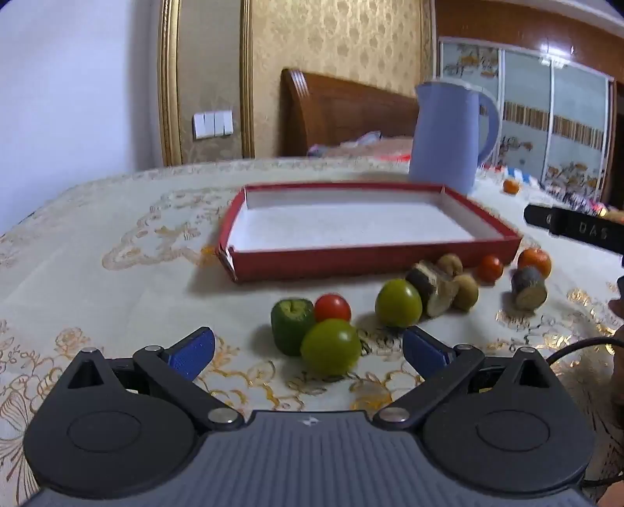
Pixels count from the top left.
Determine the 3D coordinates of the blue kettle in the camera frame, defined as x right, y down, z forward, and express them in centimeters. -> 26.9, -20.2, 50.0
